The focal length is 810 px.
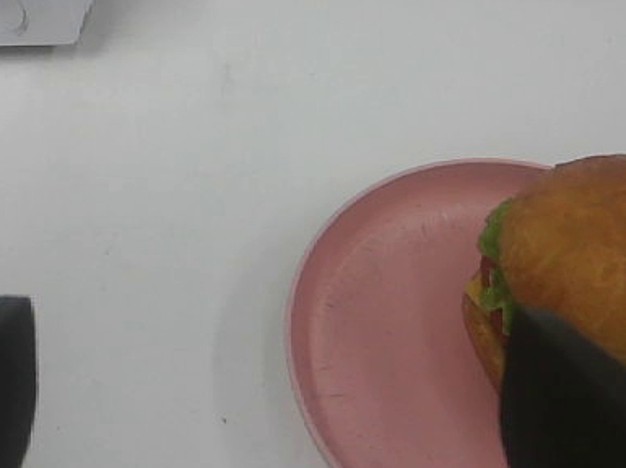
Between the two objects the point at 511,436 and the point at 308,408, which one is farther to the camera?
the point at 308,408

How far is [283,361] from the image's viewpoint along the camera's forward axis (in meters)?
0.394

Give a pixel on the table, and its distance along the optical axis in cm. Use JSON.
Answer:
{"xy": [295, 46], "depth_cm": 53.0}

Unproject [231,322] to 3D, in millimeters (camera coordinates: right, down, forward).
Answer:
(-40, 43, 406)

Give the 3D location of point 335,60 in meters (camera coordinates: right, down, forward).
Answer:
(0.015, -0.113, 0.521)

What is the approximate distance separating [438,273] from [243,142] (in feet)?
0.468

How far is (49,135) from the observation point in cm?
48.2

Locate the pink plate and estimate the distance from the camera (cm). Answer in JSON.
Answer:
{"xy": [384, 356], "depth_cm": 38.9}

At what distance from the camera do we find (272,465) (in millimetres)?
365

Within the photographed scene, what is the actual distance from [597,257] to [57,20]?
35.0cm

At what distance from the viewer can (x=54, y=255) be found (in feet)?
1.410

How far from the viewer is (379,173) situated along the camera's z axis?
0.464 metres

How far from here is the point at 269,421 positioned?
1.235 feet

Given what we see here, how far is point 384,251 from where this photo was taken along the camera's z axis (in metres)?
0.421

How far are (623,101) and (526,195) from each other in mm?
183

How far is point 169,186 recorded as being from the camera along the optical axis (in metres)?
0.458

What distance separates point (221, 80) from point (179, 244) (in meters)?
0.129

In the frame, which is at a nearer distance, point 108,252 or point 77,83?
point 108,252

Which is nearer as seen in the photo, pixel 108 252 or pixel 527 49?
pixel 108 252
